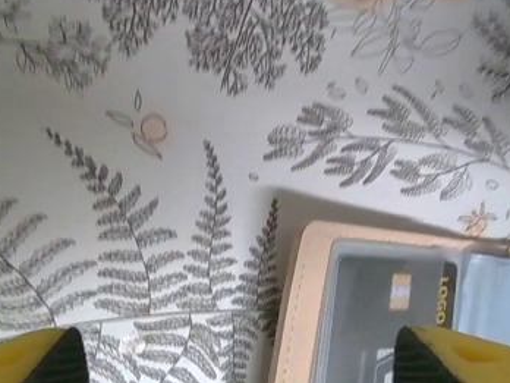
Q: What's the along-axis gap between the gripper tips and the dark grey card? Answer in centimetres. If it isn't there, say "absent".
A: 5.7
